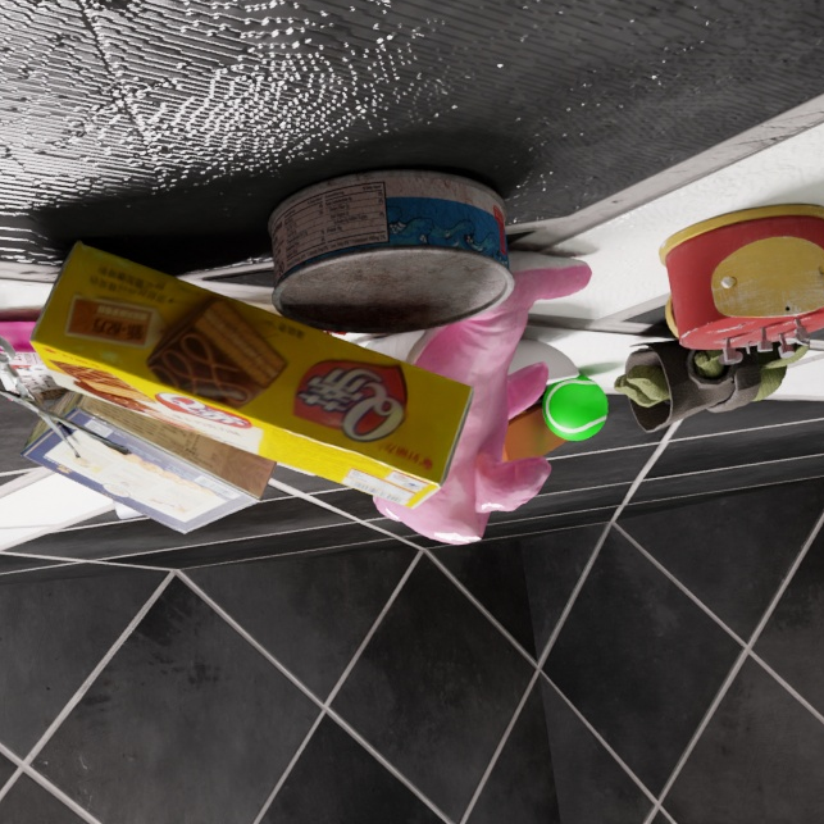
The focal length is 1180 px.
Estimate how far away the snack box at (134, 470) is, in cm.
86.1
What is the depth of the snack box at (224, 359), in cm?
67.2
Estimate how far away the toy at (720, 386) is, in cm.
104.0
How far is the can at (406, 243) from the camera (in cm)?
63.7
